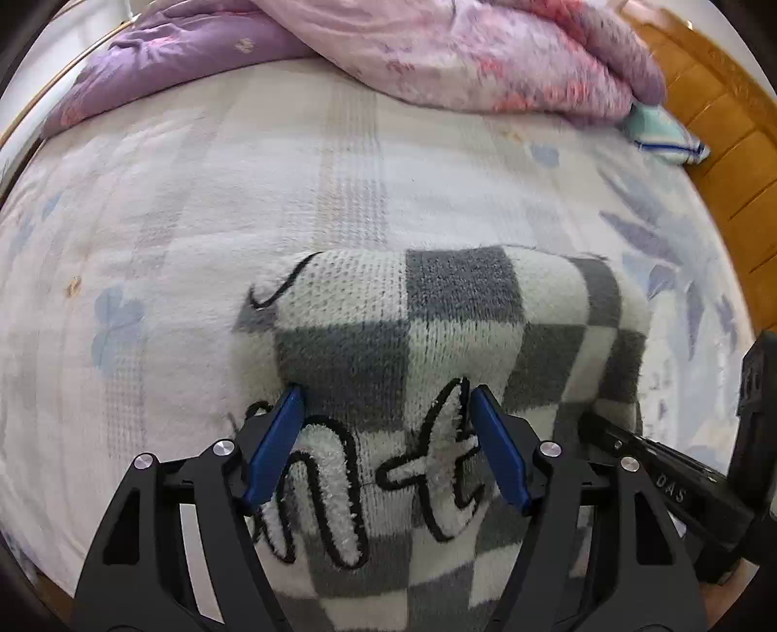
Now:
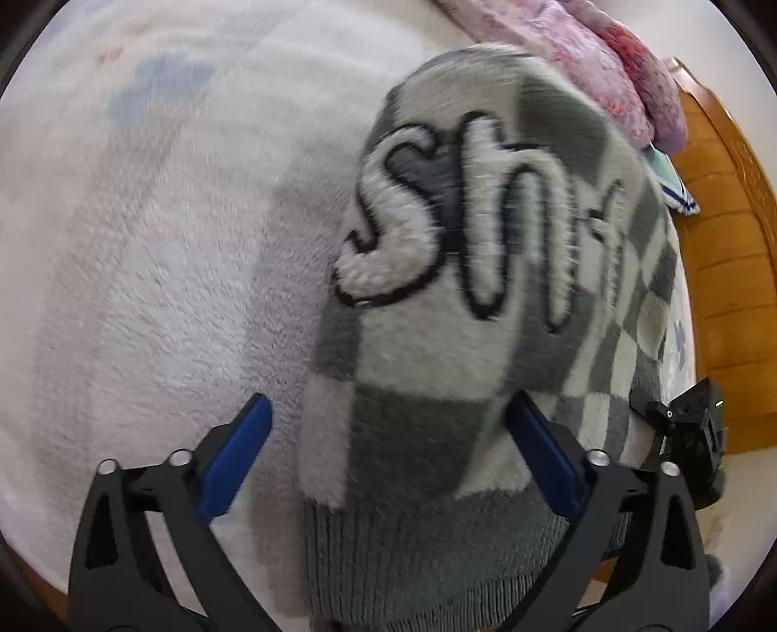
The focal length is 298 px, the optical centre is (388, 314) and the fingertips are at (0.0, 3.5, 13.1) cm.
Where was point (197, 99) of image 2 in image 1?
[142, 344]
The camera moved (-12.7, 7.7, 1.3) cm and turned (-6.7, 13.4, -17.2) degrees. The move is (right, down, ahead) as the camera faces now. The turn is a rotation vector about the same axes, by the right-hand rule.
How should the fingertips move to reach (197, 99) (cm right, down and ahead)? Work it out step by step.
In image 1: (142, 344)
Lens distortion: too large to triangulate
Depth ≈ 13.2 cm
Right of the camera ≈ -13.1 cm
Down from the camera ≈ -14.7 cm
From the fingertips = (right, down, depth) − fingertips = (-13.1, -14.7, 13.2) − (0.0, 3.5, 13.1) = (-13.1, -18.2, 0.1) cm
Is that point where the fingertips would close? no
